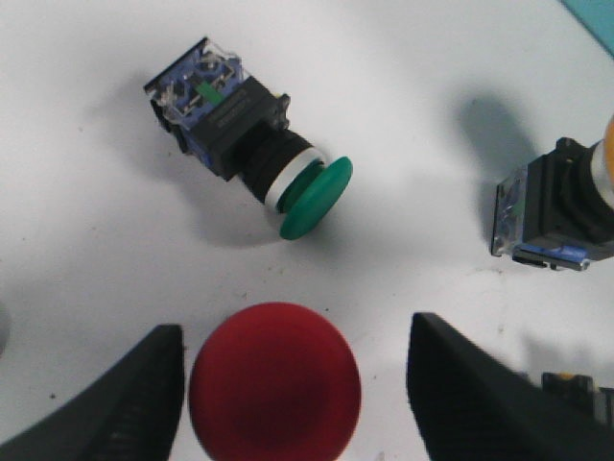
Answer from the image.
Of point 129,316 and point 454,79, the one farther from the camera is point 454,79.
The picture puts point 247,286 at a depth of 19.7 centimeters.
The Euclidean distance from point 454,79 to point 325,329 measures 16.2 centimeters.
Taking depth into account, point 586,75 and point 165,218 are 21.5 centimeters apart.
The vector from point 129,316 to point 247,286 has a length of 4.8 centimeters.
